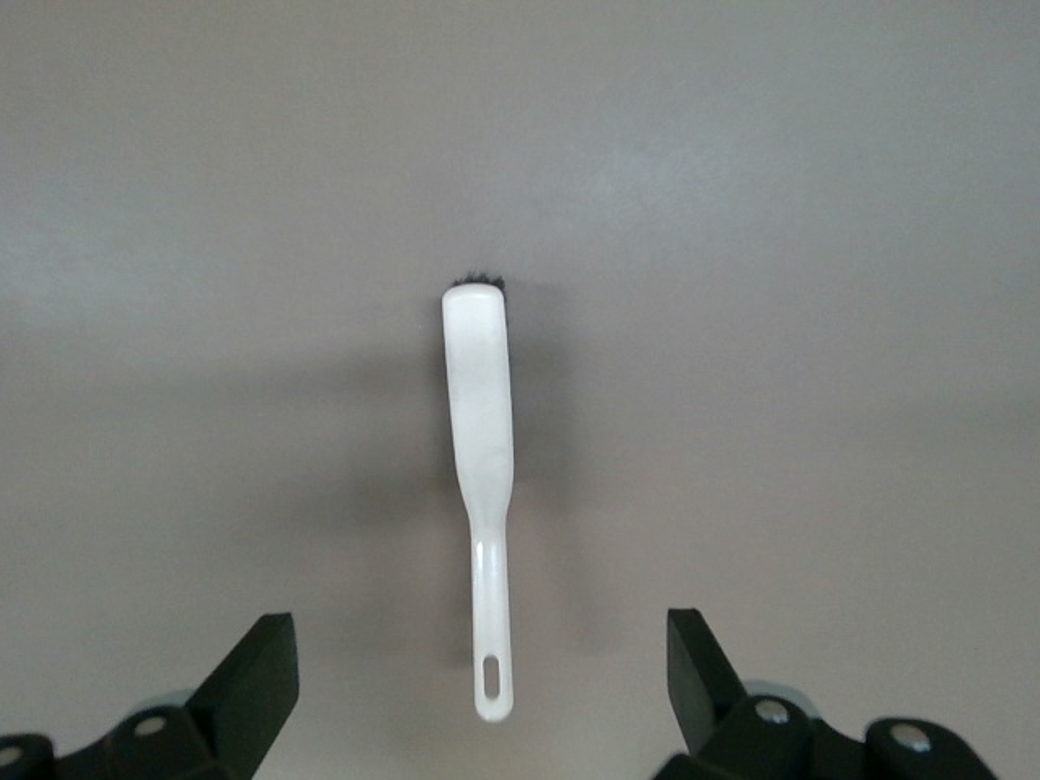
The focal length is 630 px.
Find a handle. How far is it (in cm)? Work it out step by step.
Position in the image: (493, 657)
Opposite edges: (489, 534), (494, 721)
Size in pixels = √((494 - 489)² + (721 - 534)²) = 187 px
Real size ≈ 13.1 cm
Depth = focal length × real size / size in pixels = 630 × 13.1 / 187 = 44.1 cm
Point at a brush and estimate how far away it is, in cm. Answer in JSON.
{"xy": [475, 304], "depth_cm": 38.8}
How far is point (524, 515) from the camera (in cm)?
46.7
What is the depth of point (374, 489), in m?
0.468
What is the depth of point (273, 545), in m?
0.478
